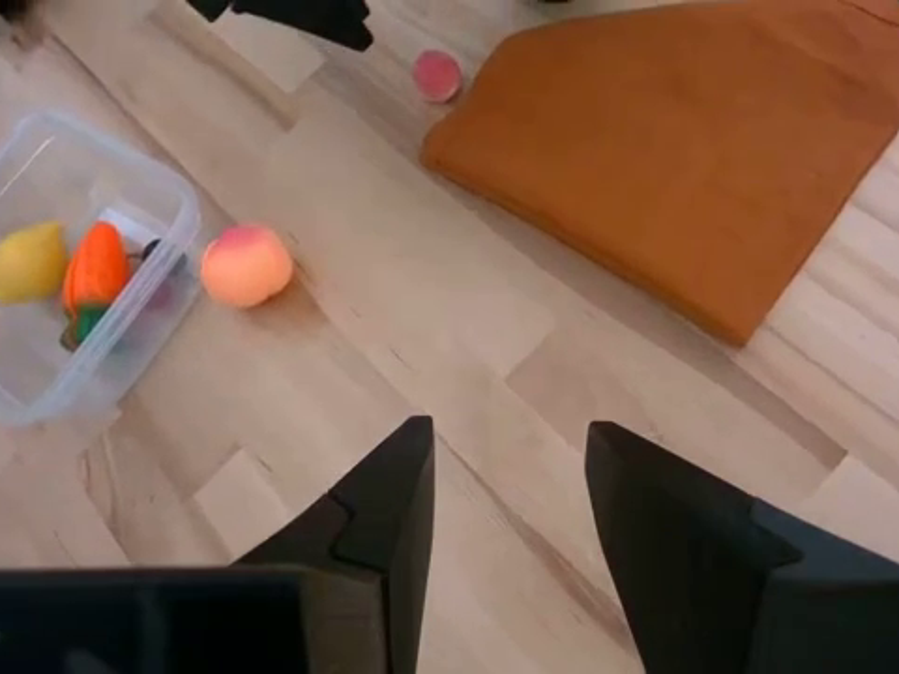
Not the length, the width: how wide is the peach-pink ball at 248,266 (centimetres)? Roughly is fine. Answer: The width across the peach-pink ball at 248,266 works out to 5 centimetres.
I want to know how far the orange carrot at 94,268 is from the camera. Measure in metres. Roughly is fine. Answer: The estimated depth of the orange carrot at 94,268 from the camera is 0.38 metres.
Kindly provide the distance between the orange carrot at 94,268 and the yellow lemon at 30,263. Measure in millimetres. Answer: The actual distance between the orange carrot at 94,268 and the yellow lemon at 30,263 is close to 59 millimetres.
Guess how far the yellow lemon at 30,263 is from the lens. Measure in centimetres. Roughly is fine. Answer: Seen from the camera, the yellow lemon at 30,263 lies at a depth of 40 centimetres.
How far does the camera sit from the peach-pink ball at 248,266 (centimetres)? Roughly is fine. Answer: The peach-pink ball at 248,266 is at a depth of 36 centimetres.
